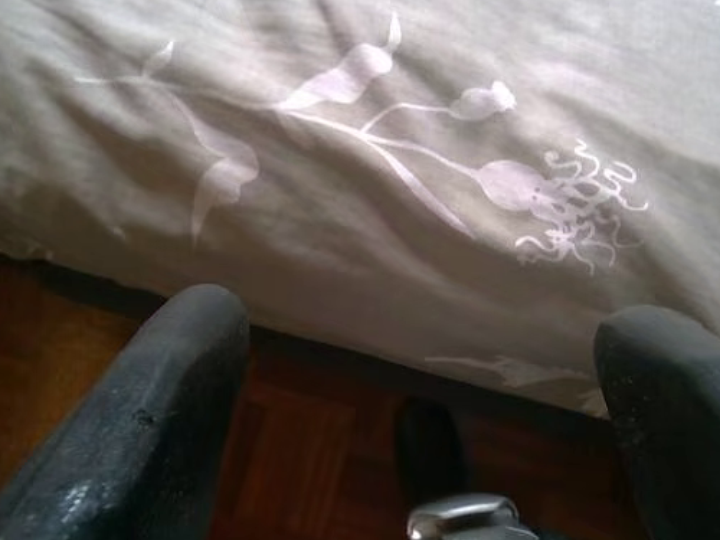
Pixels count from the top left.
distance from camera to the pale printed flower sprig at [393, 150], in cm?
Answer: 23.7
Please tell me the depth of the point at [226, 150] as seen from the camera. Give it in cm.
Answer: 24.4
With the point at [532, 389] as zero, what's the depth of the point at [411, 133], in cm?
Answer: -7.1
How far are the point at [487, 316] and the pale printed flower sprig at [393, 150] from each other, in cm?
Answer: 8.4
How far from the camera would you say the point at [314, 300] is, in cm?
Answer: 27.5
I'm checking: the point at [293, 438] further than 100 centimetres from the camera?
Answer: No
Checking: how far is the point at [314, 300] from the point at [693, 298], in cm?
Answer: 16.5
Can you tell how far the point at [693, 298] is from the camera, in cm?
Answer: 23.2
